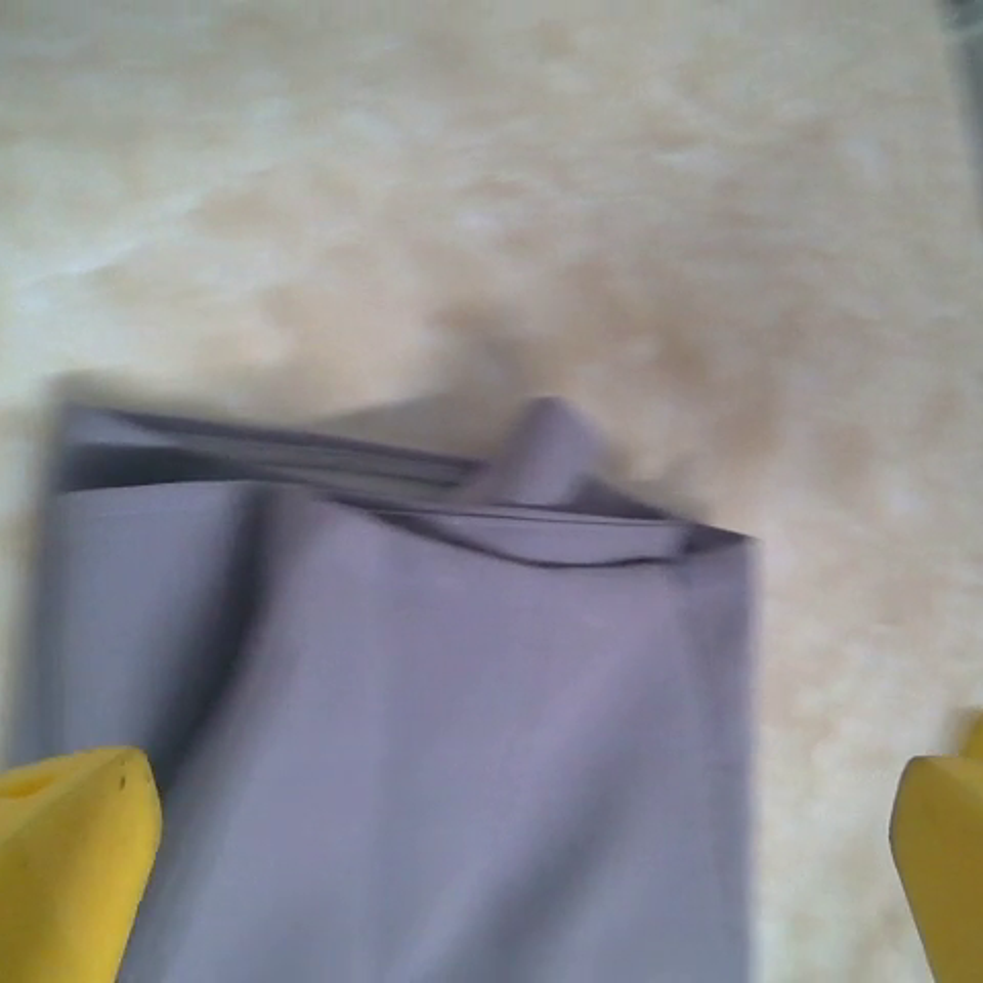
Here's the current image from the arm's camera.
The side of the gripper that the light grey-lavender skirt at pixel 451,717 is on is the left.
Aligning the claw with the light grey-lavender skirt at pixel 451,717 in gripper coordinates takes 1 inch left and 3 inches down.
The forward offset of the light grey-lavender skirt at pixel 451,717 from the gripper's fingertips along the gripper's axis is 4 inches.
